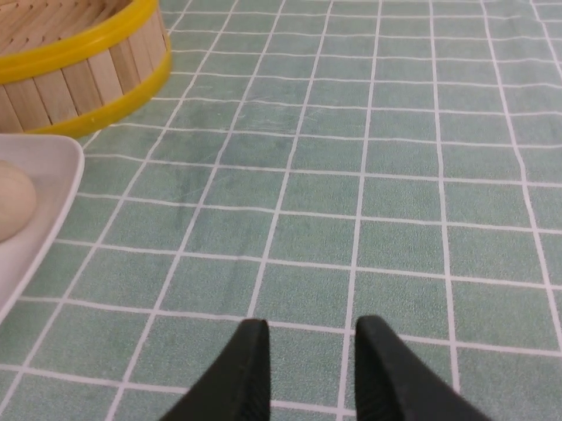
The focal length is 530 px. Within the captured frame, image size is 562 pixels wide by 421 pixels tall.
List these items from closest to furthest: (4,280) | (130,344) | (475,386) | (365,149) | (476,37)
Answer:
(475,386) → (130,344) → (4,280) → (365,149) → (476,37)

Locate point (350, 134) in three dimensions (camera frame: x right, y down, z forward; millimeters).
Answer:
(49, -53, 368)

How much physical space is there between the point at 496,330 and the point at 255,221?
141 mm

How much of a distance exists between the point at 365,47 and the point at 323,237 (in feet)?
0.754

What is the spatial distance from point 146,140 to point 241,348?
0.991 ft

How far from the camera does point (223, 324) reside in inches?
10.19

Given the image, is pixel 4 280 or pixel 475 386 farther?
pixel 4 280

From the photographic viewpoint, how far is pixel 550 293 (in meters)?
0.260

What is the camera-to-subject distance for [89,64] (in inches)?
14.25

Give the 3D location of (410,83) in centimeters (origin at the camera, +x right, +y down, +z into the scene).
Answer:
(10.0, -9.8, 41.2)

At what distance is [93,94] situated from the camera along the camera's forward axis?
37.4cm

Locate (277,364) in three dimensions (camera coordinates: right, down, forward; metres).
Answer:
(-0.002, 0.070, 0.241)

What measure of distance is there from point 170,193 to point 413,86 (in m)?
0.206

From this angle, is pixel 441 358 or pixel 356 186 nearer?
pixel 441 358

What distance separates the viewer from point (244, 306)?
10.50 inches

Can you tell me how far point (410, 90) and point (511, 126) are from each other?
7.9 cm

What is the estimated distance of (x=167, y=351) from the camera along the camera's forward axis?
250 mm

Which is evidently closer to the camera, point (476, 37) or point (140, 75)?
point (140, 75)

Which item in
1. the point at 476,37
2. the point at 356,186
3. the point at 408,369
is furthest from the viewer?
the point at 476,37

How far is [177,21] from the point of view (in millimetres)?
520

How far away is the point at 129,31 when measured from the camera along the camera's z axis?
14.88 inches

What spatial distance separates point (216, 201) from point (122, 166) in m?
0.076

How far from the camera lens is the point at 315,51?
1.509 ft
